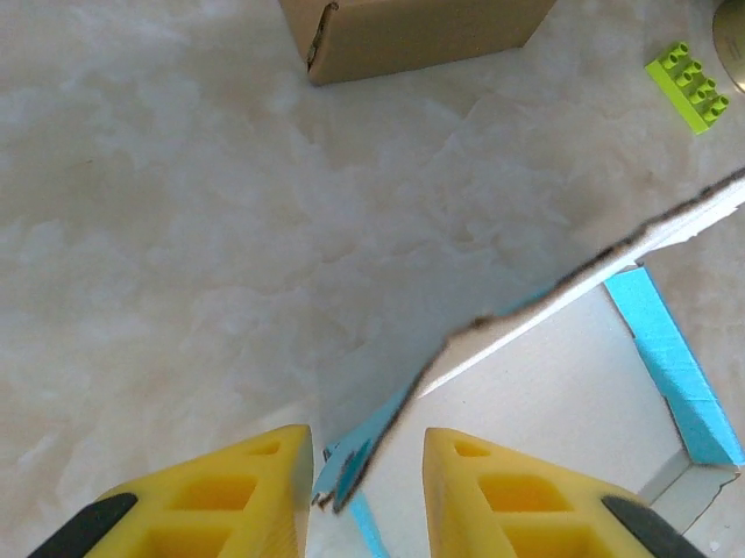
How distant is the green toy brick from the gripper fingertips?
Answer: Approximately 368 mm.
you need to point at the brown cardboard box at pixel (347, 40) - up or down in your camera picture?
Answer: Up.
Is the target, the brown cardboard box, left or right of where the fingers are?
Answer: Left.
Determine if the end effector, advanced 90 mm along its pointing direction, would still be short of the brown cardboard box. Answer yes or no.
Answer: Yes.
